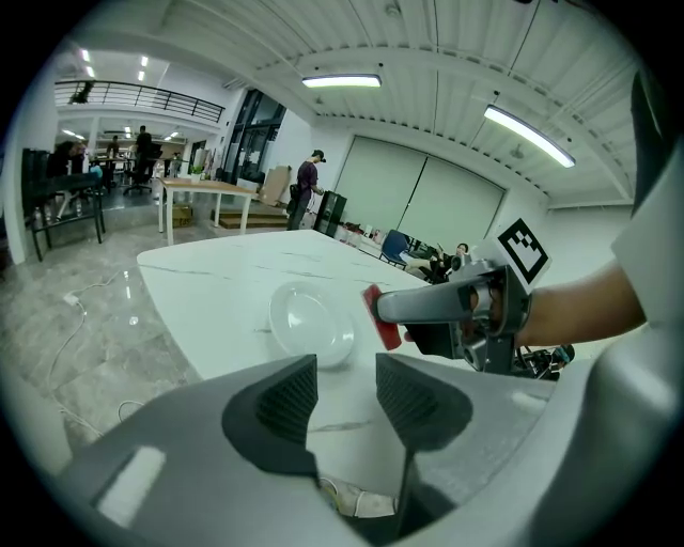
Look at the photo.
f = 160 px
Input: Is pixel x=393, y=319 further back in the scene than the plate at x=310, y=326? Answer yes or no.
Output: No.
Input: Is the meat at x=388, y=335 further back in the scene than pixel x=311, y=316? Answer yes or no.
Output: No.
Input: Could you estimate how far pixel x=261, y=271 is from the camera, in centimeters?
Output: 31.7 cm.
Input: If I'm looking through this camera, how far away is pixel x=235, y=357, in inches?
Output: 5.8 in.
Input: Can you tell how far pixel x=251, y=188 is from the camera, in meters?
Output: 3.907 m.
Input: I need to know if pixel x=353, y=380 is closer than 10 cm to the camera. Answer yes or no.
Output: No.
